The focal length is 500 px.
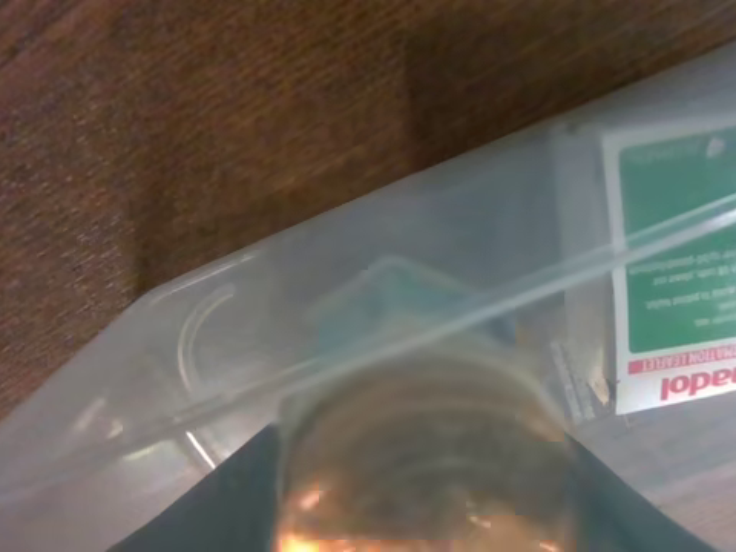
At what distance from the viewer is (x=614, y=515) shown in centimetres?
6.1

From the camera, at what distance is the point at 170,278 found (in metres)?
0.115

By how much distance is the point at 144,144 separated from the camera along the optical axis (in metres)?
0.104

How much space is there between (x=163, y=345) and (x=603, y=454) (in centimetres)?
11.8

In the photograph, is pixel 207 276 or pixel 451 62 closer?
pixel 451 62

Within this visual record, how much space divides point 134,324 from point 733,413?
0.155m

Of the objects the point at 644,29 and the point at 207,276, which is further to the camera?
the point at 207,276

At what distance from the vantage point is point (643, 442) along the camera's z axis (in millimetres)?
130

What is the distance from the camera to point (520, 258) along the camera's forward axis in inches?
4.31

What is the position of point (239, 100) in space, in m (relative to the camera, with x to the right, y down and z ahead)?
(-0.024, -0.034, 0.099)

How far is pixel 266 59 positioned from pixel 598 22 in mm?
63

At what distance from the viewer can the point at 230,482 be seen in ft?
0.245

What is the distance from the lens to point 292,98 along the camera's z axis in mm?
99

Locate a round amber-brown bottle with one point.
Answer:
[425,445]

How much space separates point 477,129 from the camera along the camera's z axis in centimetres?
9.9

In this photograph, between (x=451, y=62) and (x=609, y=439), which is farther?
(x=609, y=439)

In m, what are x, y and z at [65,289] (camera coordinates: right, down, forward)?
(-0.067, 0.003, 0.118)

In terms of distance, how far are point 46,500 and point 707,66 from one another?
18.9cm
